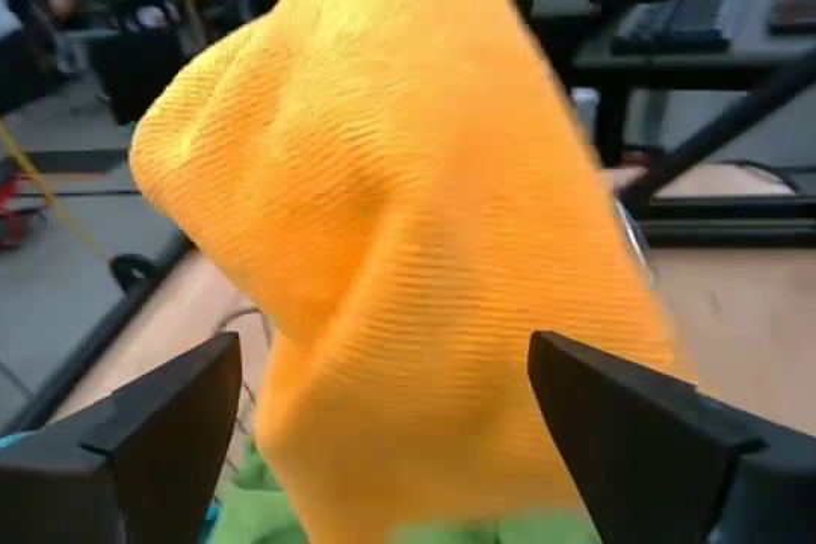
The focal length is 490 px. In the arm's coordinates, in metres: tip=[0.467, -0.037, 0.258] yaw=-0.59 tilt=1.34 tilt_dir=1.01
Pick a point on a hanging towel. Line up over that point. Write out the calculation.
Hanging towel: pixel (411, 259)
Spot straight below the gripper: (396, 437)
Offset right in the image ~ 0.010 m
Offset up in the image ~ 0.020 m
Image right, in the arm's axes = (cos(yaw), sin(yaw)) = (cos(-0.59), sin(-0.59)) = (0.831, -0.556)
Image up, in the arm's axes = (-sin(yaw), cos(yaw)) = (0.556, 0.831)
Move = offset right * image right + offset up * image up = 0.010 * (0.831, -0.556) + 0.020 * (0.556, 0.831) = (0.019, 0.011) m
Goal = tip + move = (0.467, -0.037) + (0.019, 0.011) = (0.486, -0.026) m
Length of the move = sqrt(0.019**2 + 0.011**2) = 0.022 m
Lined up before the move (within 0.02 m)? 0.022 >= 0.02, so no
